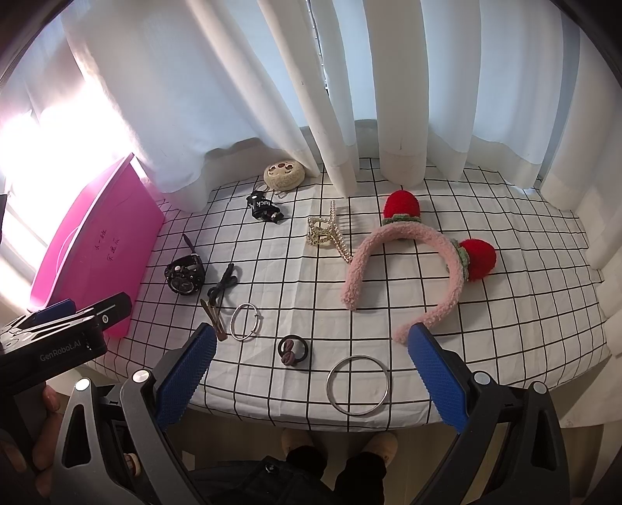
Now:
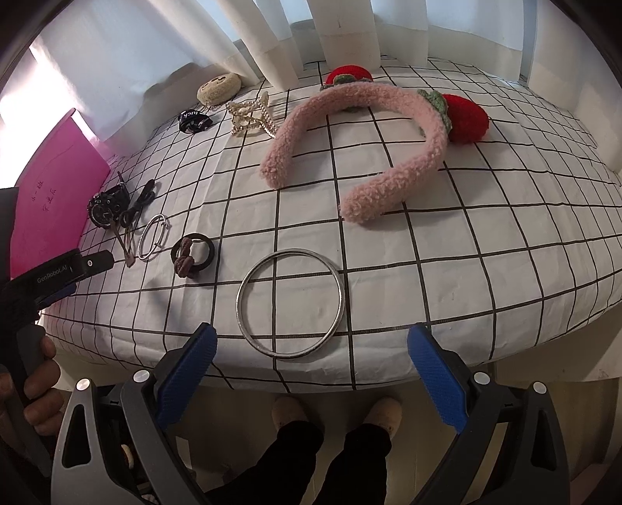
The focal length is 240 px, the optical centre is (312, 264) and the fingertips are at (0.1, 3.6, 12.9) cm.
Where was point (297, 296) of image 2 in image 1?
[363, 383]
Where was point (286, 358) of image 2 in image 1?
[355, 415]
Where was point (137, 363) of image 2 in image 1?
[230, 412]
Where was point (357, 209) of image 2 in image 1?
[403, 339]
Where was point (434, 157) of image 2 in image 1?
[451, 307]
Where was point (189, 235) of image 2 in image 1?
[289, 335]
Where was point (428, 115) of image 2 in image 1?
[455, 267]
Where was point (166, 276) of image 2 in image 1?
[265, 358]
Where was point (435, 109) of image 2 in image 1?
[460, 262]
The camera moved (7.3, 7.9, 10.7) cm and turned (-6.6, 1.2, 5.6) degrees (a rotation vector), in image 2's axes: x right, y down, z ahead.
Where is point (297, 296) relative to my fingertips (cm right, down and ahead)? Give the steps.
Same point in image 1: (363, 383)
Lens distortion: too large to triangulate
Estimated depth: about 14.9 cm
Right of the camera = (x - centre x) * depth / focal length = (297 - 312) * 14.9 / 240 = -0.9 cm
Down from the camera = (y - centre y) * depth / focal length = (296 - 264) * 14.9 / 240 = 2.0 cm
Offset = (right, down, depth) - fingertips = (-0.9, 2.0, 14.9) - (0.1, 3.6, 12.9) = (-1.0, -1.6, 2.0) cm
Between the fingers? no
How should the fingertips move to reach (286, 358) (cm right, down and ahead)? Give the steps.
Same point in image 1: (355, 415)
Lens distortion: too large to triangulate
Estimated depth: about 13.5 cm
Right of the camera: about -1.5 cm
Down from the camera: about 5.7 cm
Offset = (right, down, depth) - fingertips = (-1.5, 5.7, 13.5) - (0.1, 3.6, 12.9) = (-1.6, 2.1, 0.6) cm
Between the fingers? no
